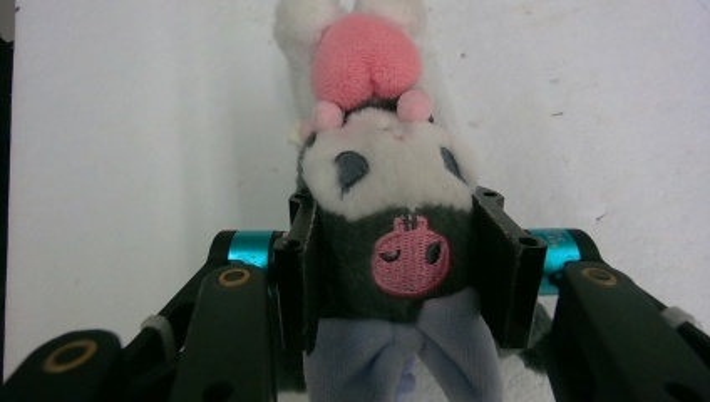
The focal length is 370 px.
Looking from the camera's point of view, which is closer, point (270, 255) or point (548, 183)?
point (270, 255)

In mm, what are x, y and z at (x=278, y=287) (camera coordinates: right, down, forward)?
(-14, 16, 69)

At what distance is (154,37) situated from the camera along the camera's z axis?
0.549 ft

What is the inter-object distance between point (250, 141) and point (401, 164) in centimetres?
9.4

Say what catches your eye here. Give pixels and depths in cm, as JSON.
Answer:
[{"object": "plush toy", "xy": [380, 208], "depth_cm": 6.8}]

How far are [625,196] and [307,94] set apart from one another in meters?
0.12

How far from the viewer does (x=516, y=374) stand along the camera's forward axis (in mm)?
106

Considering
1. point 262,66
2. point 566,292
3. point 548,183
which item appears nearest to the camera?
point 566,292

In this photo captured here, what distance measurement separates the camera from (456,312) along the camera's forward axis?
70mm

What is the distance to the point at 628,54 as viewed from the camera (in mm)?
146

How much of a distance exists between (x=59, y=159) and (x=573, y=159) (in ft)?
0.68

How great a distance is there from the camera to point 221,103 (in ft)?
0.51

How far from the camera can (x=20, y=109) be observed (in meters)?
0.16

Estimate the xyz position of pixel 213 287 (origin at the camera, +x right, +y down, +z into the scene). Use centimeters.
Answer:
(-2.5, 1.5, 6.4)

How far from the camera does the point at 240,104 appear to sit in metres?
0.15

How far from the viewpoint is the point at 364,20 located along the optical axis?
8.2cm

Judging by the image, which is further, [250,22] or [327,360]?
[250,22]

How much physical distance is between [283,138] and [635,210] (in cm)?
13.3
